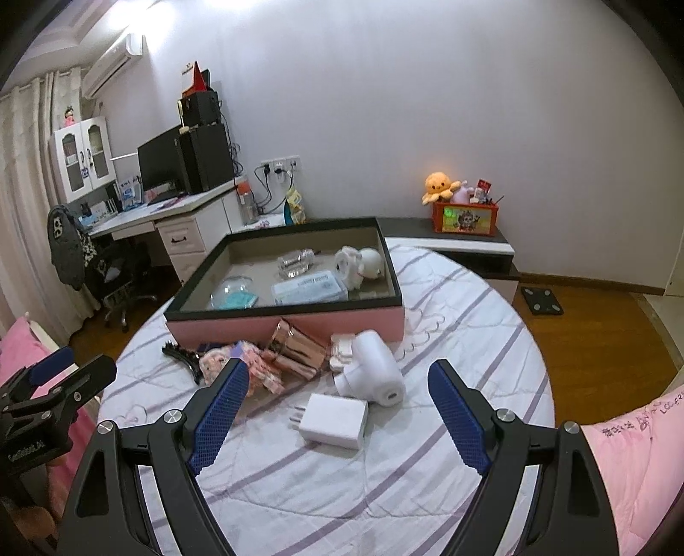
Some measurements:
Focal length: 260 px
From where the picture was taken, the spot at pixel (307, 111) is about 118.0 cm away.
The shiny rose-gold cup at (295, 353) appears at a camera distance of 23.8 cm.
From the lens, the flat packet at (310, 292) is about 31.0 cm away.
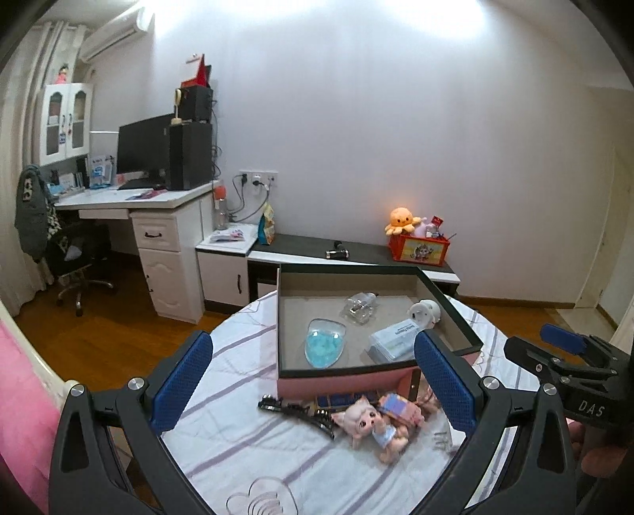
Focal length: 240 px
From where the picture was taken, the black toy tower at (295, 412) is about 23.2 cm away.
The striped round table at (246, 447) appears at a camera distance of 18.9 cm.
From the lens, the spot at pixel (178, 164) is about 106.7 cm away.
